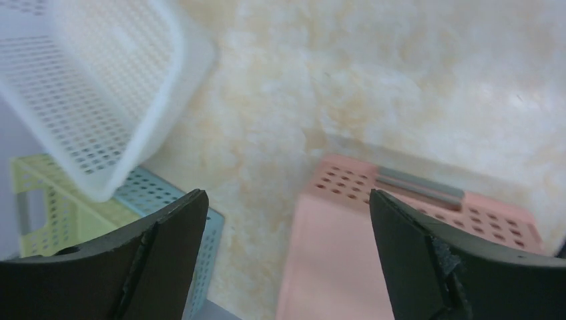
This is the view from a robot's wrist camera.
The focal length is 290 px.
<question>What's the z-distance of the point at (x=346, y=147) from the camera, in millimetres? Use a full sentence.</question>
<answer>The camera is separated from the point at (x=346, y=147) by 308 millimetres.</answer>
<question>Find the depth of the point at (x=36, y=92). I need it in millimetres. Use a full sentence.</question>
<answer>Along the camera's viewing axis, the point at (x=36, y=92) is 395 millimetres out.</answer>
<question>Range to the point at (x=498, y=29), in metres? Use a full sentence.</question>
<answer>The point at (x=498, y=29) appears at a camera distance of 0.229 metres.</answer>
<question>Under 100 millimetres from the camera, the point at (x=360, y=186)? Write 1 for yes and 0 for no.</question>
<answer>0</answer>
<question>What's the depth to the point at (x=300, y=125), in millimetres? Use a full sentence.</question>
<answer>The range from the camera to the point at (x=300, y=125) is 324 millimetres.</answer>
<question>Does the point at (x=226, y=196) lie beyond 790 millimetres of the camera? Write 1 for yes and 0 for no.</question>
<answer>0</answer>
